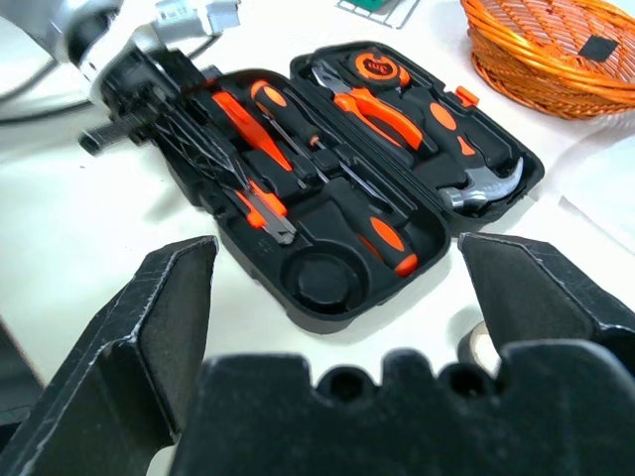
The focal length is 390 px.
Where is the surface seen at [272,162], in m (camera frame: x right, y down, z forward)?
(-0.032, -0.057, 0.302)

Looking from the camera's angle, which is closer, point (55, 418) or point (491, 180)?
point (55, 418)

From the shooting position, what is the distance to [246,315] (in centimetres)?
24.6

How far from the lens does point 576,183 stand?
0.378m

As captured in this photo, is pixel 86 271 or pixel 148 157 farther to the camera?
pixel 148 157

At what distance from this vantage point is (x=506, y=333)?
8.5 cm

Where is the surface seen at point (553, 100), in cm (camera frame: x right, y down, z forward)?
(25.3, -14.3, 41.0)

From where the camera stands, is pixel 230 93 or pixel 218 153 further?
pixel 230 93

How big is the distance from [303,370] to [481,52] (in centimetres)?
46.6

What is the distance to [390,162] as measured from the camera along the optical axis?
1.039 feet

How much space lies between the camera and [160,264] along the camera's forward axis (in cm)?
7.5

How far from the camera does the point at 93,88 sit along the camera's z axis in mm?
232

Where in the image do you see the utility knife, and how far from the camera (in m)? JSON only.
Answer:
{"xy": [260, 206], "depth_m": 0.271}

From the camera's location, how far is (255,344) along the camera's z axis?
236mm

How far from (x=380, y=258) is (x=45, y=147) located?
0.267 m

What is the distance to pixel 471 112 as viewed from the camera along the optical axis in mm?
375

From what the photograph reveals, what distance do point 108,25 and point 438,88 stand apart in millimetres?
289

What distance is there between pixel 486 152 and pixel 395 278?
170mm
